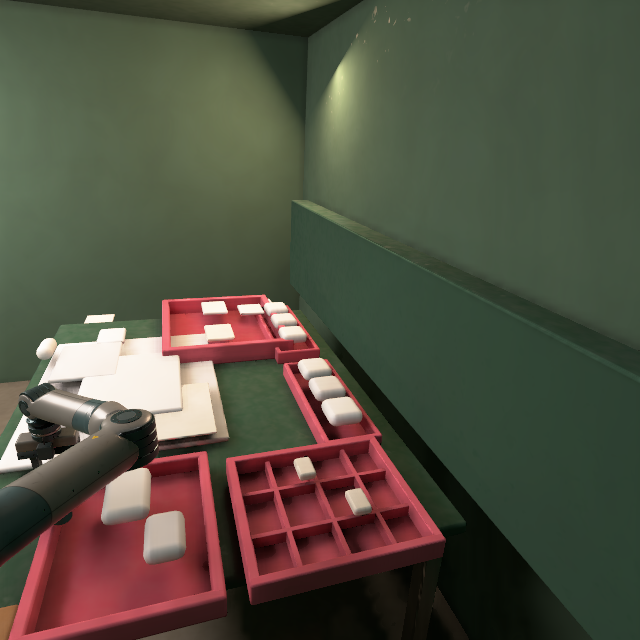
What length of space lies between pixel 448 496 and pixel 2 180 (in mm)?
3020

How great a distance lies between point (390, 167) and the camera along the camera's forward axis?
6.593 feet

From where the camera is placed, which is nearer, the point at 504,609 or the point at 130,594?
the point at 130,594

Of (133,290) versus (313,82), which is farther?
(133,290)

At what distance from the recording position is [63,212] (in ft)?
9.561

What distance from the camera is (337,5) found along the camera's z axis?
225.8cm

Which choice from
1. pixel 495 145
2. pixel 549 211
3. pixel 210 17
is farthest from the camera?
pixel 210 17

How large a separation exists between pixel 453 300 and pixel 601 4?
75.9 centimetres

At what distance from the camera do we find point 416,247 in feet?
6.044

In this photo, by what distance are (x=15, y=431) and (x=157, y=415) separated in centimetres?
44.4

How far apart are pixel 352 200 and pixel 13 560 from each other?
203.8 cm

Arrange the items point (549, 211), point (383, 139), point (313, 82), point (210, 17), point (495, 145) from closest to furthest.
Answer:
point (549, 211) < point (495, 145) < point (383, 139) < point (210, 17) < point (313, 82)

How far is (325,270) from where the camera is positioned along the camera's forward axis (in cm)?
245.9

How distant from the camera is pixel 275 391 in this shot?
1.842 m

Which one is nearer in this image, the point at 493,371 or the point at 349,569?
the point at 349,569

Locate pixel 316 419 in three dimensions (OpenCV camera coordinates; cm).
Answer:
(-1.2, 34.1, 156.4)

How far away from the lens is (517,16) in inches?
49.05

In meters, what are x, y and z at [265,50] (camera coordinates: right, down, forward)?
(-0.350, -1.731, 2.931)

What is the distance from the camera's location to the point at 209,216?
3195 mm

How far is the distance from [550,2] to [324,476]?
1.402m

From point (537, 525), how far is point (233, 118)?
9.417 ft

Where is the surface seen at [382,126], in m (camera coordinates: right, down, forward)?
(0.282, -0.872, 2.056)

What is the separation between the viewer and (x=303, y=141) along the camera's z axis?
3.205 meters
